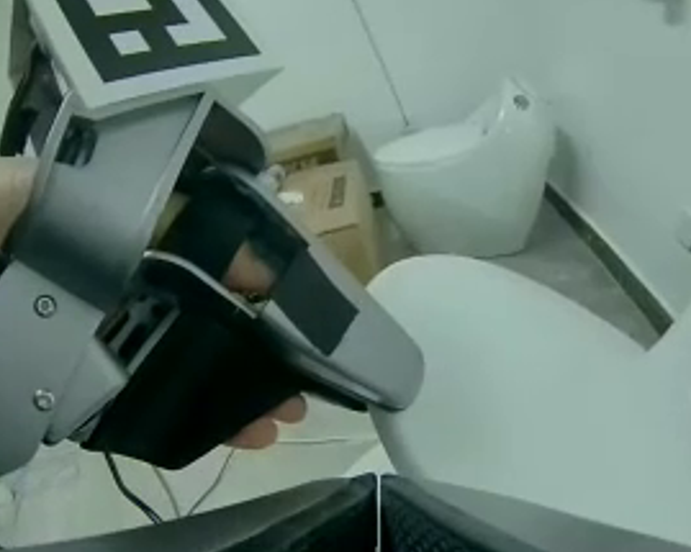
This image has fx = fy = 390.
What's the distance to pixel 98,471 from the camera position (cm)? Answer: about 108.6 cm
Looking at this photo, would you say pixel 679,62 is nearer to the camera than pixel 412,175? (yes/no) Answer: yes
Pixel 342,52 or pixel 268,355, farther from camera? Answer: pixel 342,52
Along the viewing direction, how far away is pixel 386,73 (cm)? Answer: about 170.3 cm
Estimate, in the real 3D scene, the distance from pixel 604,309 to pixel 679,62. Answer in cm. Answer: about 73.4 cm
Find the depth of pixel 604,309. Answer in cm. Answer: about 105.3 cm
